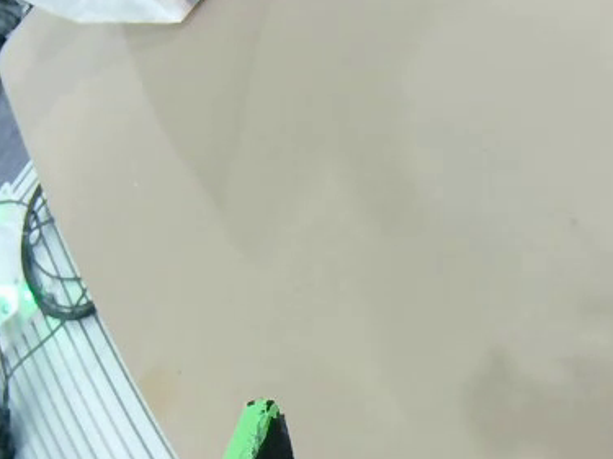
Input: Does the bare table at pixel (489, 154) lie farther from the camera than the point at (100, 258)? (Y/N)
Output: N
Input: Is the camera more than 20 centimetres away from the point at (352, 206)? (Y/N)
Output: Y
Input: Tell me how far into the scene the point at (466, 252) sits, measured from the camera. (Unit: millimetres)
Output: 433 millimetres
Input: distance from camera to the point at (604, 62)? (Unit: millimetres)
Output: 420 millimetres
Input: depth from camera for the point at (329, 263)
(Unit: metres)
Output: 0.474 metres
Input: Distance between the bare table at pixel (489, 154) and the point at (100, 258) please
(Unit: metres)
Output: 0.381 metres
